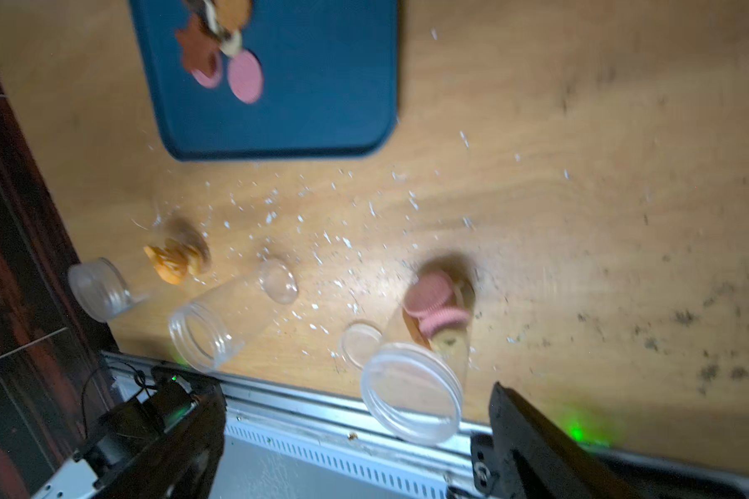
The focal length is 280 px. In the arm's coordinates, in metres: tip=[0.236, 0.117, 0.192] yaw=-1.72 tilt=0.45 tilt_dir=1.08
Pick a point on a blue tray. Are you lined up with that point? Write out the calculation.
Blue tray: pixel (323, 45)
Spot straight below the gripper: (441, 245)
Offset right in the image ≈ -0.115 m
Offset up in the image ≈ 0.158 m
Image right, in the arm's axes = (cos(yaw), sin(yaw)) = (cos(-1.72), sin(-1.72)) = (-0.149, -0.989)
Image up, in the arm's axes = (-sin(yaw), cos(yaw)) = (0.989, -0.149)
Move = offset right × image right + offset up × image up = -0.115 × (-0.149, -0.989) + 0.158 × (0.989, -0.149) = (0.173, 0.090) m
Target = tip + move = (0.236, 0.117) + (0.173, 0.090) = (0.409, 0.207) m
Length of the move = √(0.173² + 0.090²) = 0.195 m
Lined up (within 0.02 m)? 0.195 ≥ 0.02, so no
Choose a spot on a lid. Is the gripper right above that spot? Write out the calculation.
Lid: pixel (412, 390)
Spot straight below the gripper: (441, 245)
Offset right in the image ≈ 0.006 m, ignoring height (the point only appears left of the landing spot because of the viewpoint)
Offset up in the image ≈ -0.052 m
Image right, in the arm's axes = (cos(yaw), sin(yaw)) = (cos(-1.72), sin(-1.72)) = (-0.149, -0.989)
Image up, in the arm's axes = (-sin(yaw), cos(yaw)) = (0.989, -0.149)
Move = offset right × image right + offset up × image up = 0.006 × (-0.149, -0.989) + (-0.052) × (0.989, -0.149) = (-0.052, 0.002) m
Target = tip + move = (0.236, 0.117) + (-0.052, 0.002) = (0.184, 0.119) m
Length of the move = √((-0.052)² + 0.002²) = 0.052 m
Lined up (within 0.02 m)? 0.052 ≥ 0.02, so no
